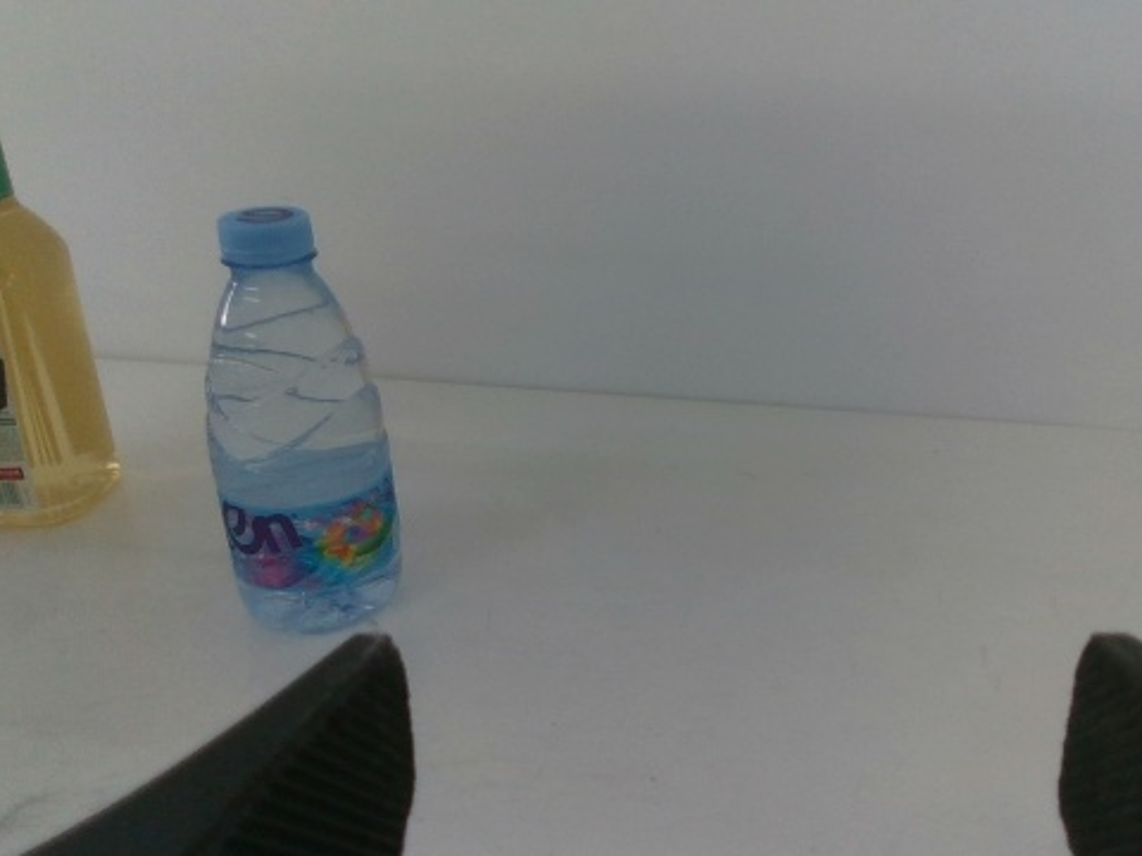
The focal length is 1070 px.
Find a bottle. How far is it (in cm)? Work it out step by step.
Pixel: (298, 450)
Endpoints: (253, 210), (333, 628)
Size in pixels = √((333 - 253)² + (628 - 210)²) = 426 px
Real size ≈ 16.7 cm
Distance = focal length · real size / size in pixels = 1070 · 16.7 / 426 = 41.9 cm
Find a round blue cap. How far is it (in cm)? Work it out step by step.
Pixel: (262, 234)
Endpoints: (220, 236), (312, 236)
Size in pixels = 312 - 220 = 92 px
Real size ≈ 3.1 cm
Distance = focal length · real size / size in pixels = 1070 · 3.1 / 92 = 36.1 cm
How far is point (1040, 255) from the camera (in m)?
0.595
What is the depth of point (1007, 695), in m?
0.414
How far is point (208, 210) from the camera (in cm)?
65.5
